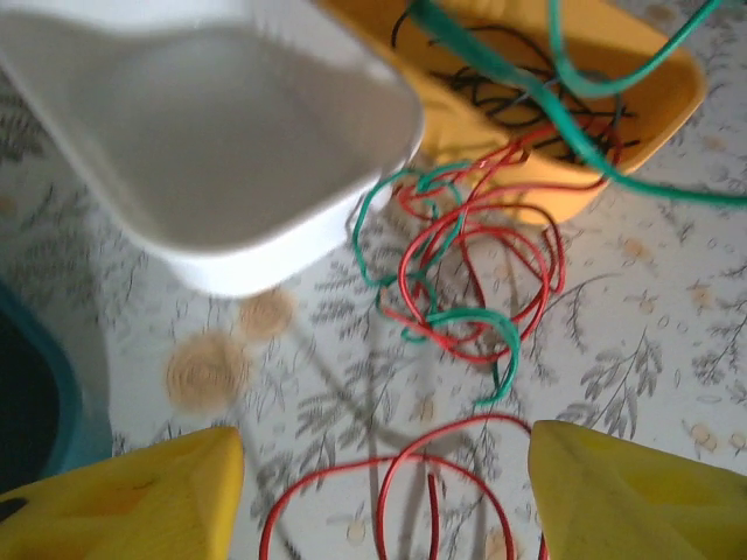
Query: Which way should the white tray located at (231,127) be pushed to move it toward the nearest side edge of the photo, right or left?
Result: Left
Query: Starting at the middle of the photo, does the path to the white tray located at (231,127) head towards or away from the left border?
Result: Towards
